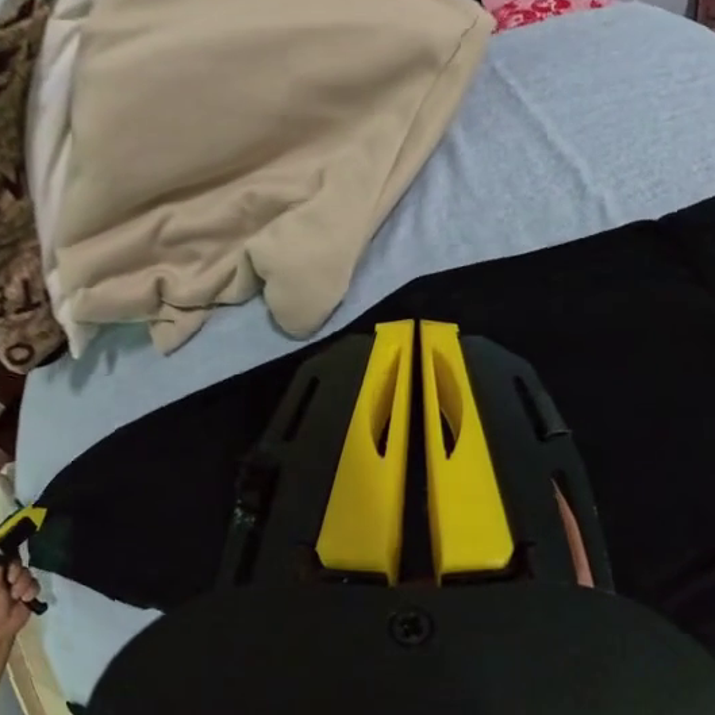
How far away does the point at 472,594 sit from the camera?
0.159 feet

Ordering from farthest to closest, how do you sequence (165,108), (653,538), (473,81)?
(473,81)
(165,108)
(653,538)

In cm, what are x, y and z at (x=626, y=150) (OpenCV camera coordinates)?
(21.4, -17.0, 22.5)

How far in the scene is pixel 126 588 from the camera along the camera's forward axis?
0.358 metres

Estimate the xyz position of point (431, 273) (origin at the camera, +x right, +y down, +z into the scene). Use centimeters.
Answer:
(5.6, -6.4, 27.8)

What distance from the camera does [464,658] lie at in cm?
4.1

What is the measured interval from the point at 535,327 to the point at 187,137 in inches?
11.89

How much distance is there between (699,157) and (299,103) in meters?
0.334

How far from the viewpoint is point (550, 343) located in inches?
8.61

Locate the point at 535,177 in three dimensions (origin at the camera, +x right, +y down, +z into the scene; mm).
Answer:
(140, -146, 258)

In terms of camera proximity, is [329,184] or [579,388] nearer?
[579,388]

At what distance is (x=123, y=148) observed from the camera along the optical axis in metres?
0.243

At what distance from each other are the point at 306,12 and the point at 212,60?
8.3 centimetres

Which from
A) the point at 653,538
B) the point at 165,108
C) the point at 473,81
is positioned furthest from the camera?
the point at 473,81

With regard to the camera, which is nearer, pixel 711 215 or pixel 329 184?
pixel 711 215

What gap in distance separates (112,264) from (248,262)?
0.128 m

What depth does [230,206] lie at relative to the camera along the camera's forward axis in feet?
1.039

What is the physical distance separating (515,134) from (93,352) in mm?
637

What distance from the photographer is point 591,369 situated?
0.202 m

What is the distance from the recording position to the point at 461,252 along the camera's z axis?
27.1 cm

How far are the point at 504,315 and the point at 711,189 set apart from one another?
0.201 metres

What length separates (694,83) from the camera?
0.202m
